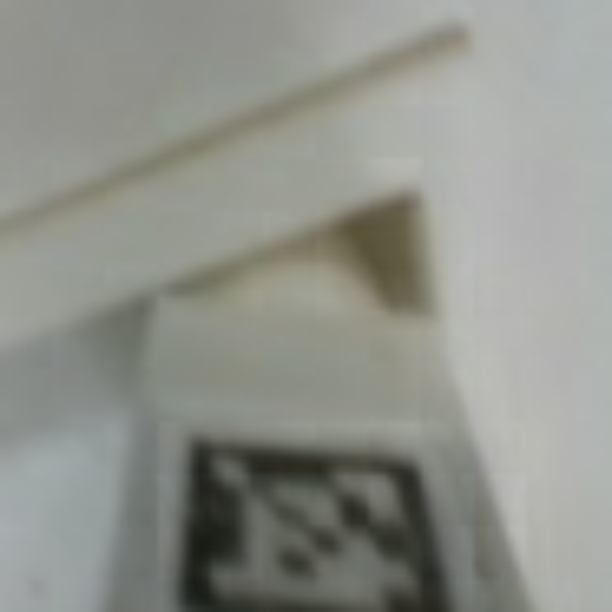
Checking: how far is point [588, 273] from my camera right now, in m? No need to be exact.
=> 0.11 meters
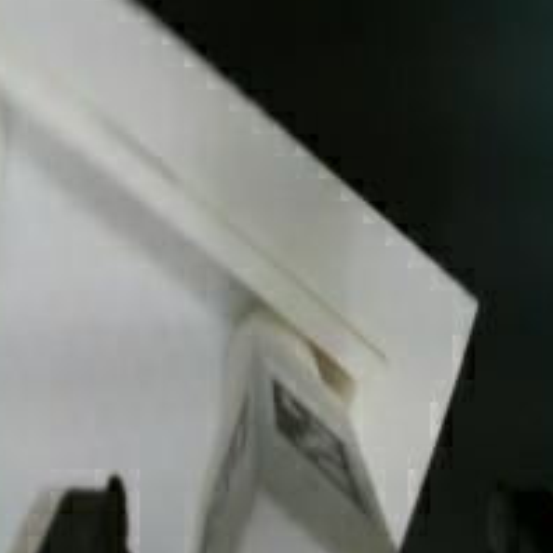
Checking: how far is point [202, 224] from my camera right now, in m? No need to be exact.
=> 0.13 meters
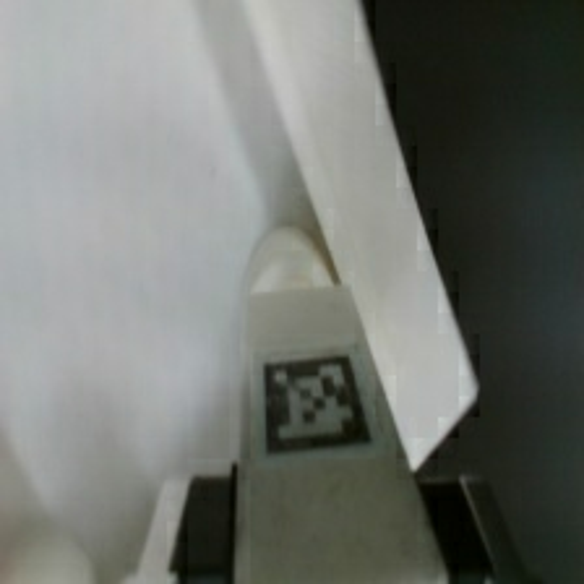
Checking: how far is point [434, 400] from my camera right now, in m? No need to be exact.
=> 0.14 meters
